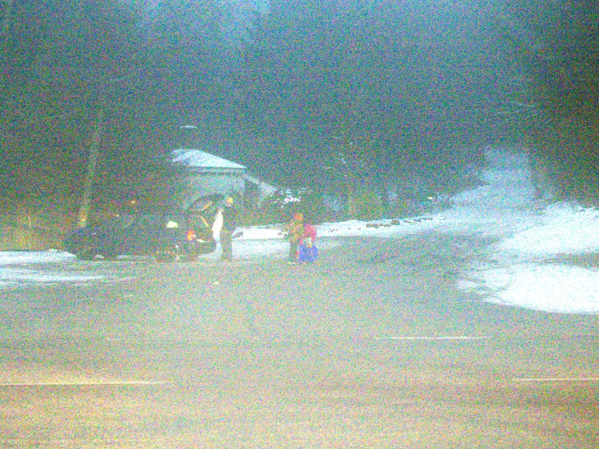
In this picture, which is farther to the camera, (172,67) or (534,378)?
(172,67)

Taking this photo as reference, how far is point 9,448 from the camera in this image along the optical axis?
323 inches

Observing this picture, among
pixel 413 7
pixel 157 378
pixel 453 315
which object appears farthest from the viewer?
pixel 413 7

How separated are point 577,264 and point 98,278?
45.8 feet

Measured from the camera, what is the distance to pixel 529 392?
10.7 meters

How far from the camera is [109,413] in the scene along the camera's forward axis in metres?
9.54

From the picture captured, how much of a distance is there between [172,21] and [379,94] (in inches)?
1007

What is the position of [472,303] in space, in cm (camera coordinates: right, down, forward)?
(298, 135, 2285)

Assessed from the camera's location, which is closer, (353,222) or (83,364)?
(83,364)

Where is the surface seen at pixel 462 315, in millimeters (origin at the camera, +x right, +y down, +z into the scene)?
(2440, 1357, 19904)

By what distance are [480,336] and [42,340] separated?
16.8 ft

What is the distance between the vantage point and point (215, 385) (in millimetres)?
10870

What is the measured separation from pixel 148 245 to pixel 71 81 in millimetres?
4995

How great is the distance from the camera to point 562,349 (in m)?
14.1

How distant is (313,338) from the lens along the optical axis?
15006 millimetres

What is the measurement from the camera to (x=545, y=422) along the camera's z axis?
9.23 m

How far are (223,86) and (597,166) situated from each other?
11761 millimetres

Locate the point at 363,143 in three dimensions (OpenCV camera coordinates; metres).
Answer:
(3.33, -4.19, 69.14)

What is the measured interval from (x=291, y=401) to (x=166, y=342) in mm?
4514

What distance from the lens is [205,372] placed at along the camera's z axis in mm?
11621

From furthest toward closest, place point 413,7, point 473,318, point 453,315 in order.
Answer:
1. point 413,7
2. point 453,315
3. point 473,318

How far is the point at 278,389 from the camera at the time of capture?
35.3 feet

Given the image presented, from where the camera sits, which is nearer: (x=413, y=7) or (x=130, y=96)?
(x=130, y=96)
